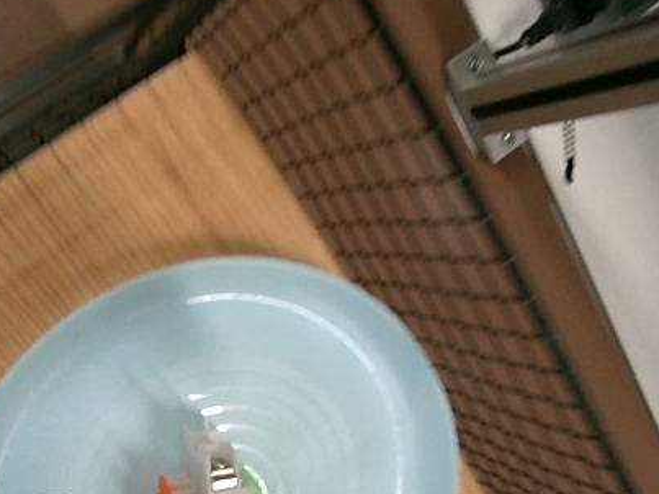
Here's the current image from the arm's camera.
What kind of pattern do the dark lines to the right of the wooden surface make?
They make a grid, like wire mesh.
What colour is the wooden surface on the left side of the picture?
It is light brown.
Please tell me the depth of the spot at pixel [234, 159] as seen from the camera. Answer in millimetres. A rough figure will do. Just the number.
226
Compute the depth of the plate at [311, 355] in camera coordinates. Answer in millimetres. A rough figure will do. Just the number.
235
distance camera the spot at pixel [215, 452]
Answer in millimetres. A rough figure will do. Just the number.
205
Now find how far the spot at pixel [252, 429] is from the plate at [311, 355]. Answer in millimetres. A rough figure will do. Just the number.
35
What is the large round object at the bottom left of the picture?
A light blue plate
